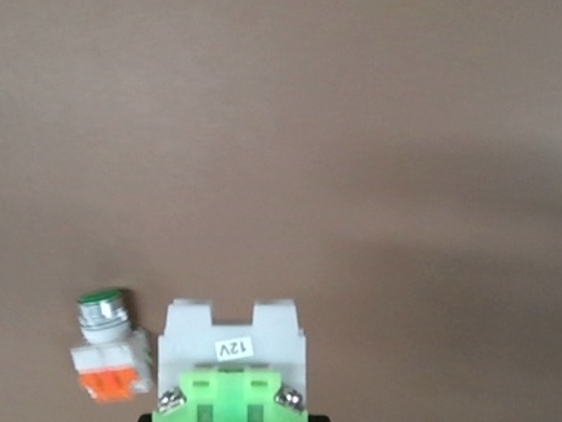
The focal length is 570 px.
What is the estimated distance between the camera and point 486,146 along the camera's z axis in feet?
1.05

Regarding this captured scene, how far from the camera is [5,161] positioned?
0.34m

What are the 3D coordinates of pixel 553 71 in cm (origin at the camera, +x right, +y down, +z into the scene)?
(14.6, -7.4, 31.3)

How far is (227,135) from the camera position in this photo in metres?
0.33

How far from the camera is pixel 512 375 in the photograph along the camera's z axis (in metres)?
0.34

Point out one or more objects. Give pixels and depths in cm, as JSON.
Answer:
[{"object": "orange-red block", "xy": [111, 354], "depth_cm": 32.8}, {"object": "bright green block", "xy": [233, 394], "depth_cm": 14.1}]

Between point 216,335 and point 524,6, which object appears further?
point 524,6

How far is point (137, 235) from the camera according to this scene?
34.6 cm

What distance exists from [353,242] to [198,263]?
0.308ft

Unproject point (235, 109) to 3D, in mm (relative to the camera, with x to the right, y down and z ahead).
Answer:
(-26, -57, 330)

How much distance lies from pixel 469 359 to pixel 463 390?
0.02 meters

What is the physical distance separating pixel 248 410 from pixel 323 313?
0.21 metres

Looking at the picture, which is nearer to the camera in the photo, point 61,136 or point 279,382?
point 279,382

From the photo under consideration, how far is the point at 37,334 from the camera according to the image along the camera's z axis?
36.0 centimetres

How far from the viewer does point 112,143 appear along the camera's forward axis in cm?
33.9

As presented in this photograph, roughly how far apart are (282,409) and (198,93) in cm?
22.7

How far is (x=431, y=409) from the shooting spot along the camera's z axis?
347 millimetres

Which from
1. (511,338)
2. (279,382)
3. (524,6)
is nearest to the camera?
(279,382)
